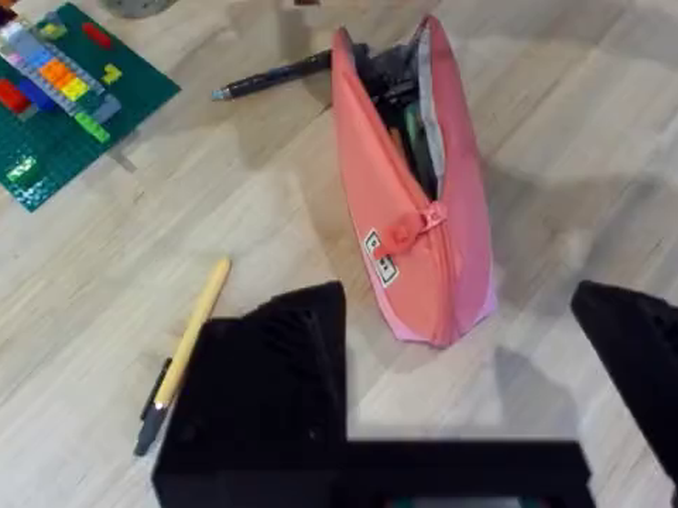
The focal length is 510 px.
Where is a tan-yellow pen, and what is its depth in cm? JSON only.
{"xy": [154, 415], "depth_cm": 34.1}
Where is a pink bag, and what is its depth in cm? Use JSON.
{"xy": [421, 234], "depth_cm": 29.3}
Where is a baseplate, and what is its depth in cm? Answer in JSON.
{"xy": [47, 140], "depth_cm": 43.1}
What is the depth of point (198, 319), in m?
0.366
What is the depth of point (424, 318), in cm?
32.2
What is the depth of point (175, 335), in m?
0.369
